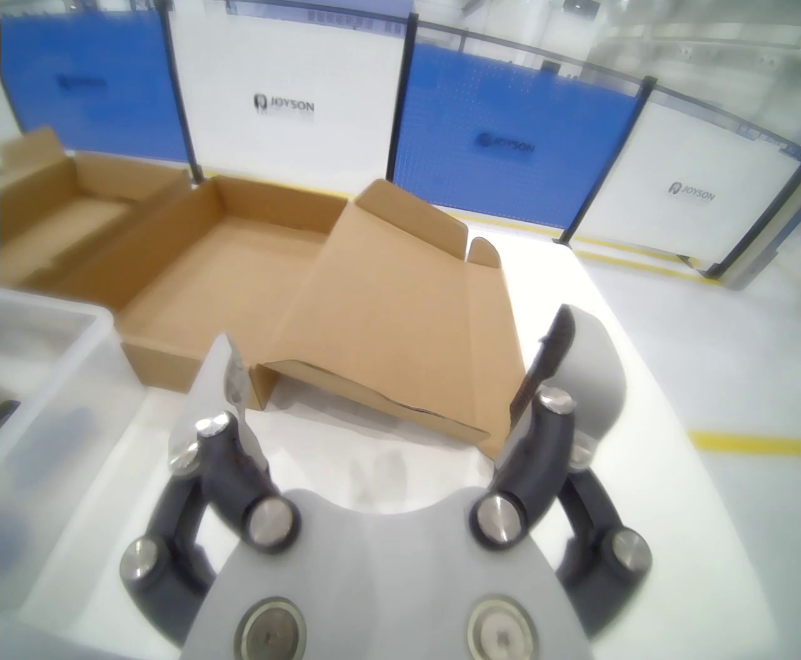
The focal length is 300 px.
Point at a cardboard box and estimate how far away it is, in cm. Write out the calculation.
Pixel: (365, 299)
Opposite edges: (103, 248), (515, 334)
Size in pixels = sqrt((515 - 103)^2 + (334 - 248)^2) = 421 px
Actual size ≈ 48.8 cm
Distance = focal length * actual size / size in pixels = 300 * 48.8 / 421 = 34.8 cm
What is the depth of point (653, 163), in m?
2.136
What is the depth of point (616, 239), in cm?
259.3
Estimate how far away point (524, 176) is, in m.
2.225
